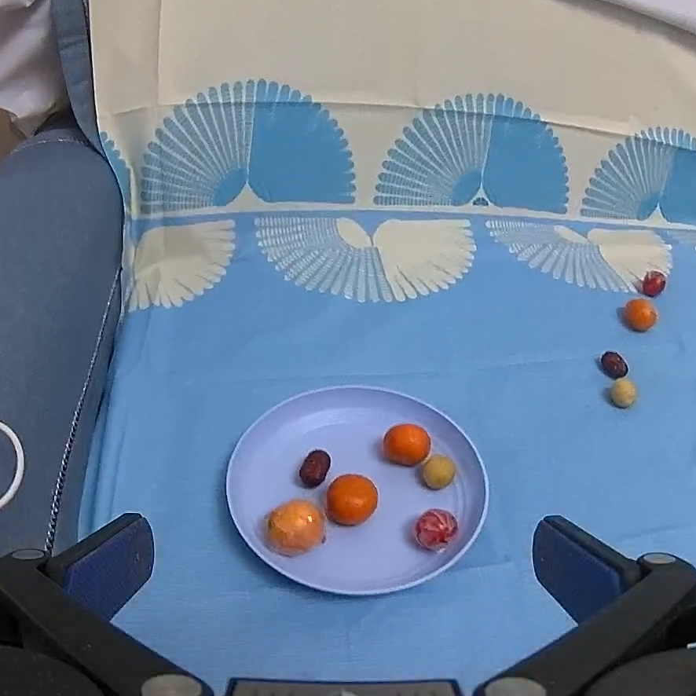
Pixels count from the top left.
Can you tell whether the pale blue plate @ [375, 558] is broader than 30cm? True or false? false
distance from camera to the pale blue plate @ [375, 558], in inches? 16.1in
